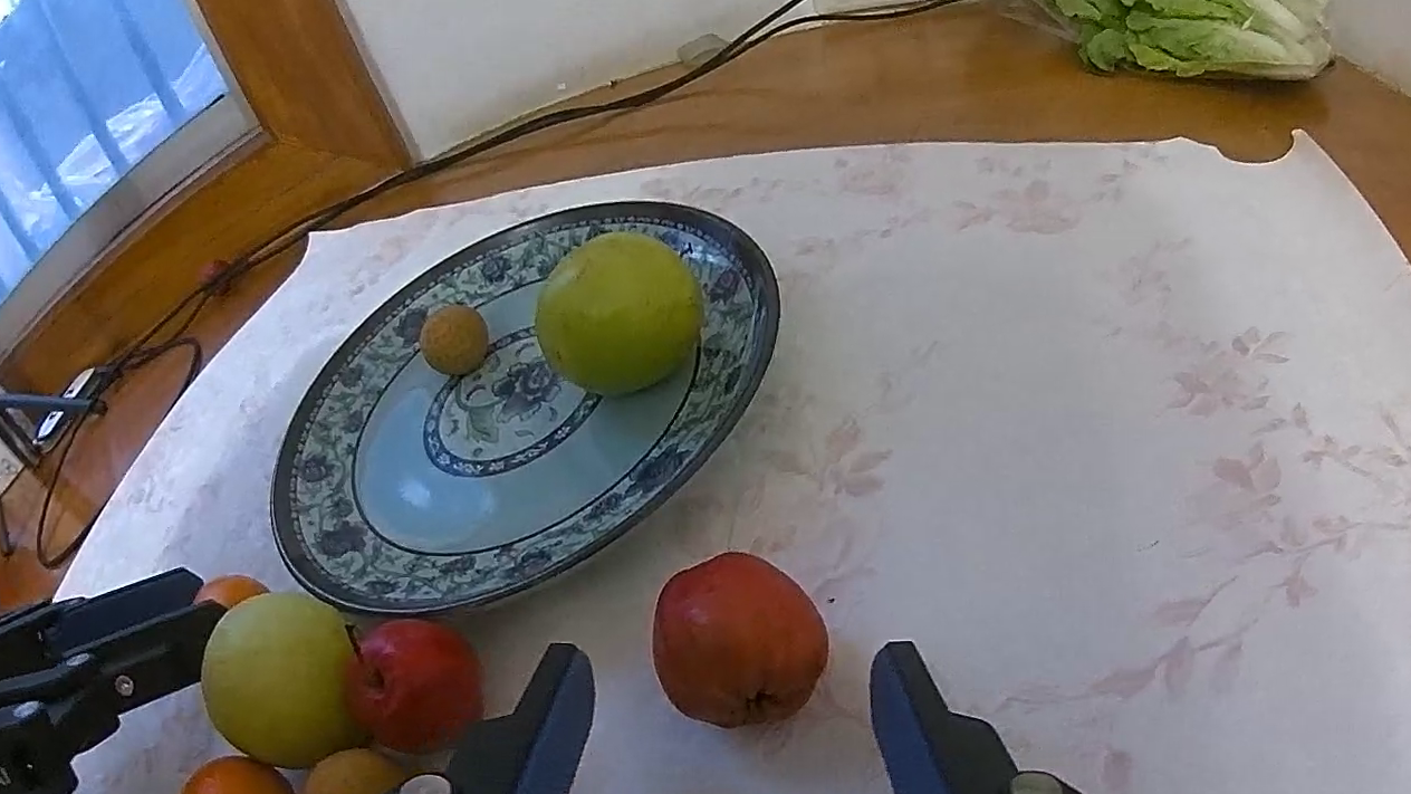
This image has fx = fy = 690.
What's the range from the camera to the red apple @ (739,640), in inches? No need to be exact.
5 inches
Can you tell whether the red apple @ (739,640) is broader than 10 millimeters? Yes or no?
Yes
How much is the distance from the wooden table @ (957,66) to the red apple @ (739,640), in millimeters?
373 millimeters
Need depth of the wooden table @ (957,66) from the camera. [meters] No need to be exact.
0.34 meters
